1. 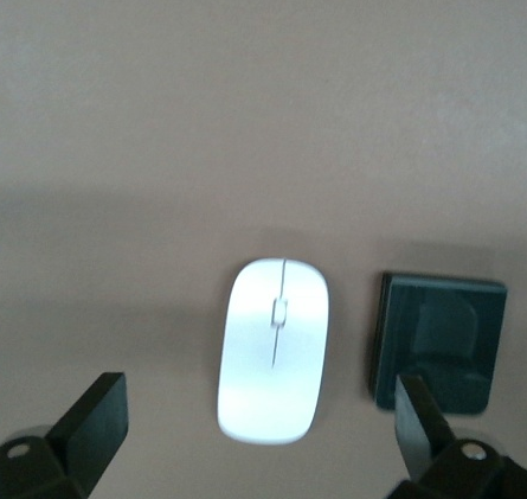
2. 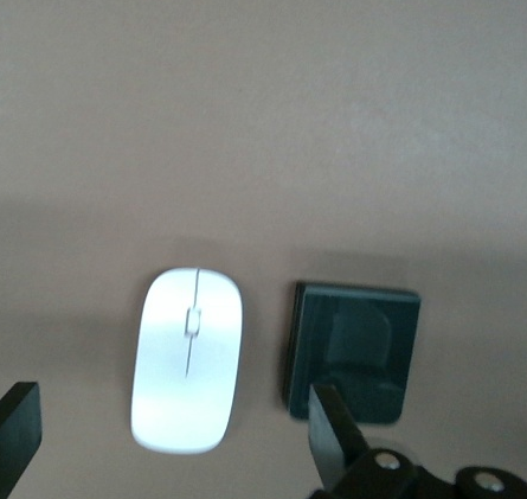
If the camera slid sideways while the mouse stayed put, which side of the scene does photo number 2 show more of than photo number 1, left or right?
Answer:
right
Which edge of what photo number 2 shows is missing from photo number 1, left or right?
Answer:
right
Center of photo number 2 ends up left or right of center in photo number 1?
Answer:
right
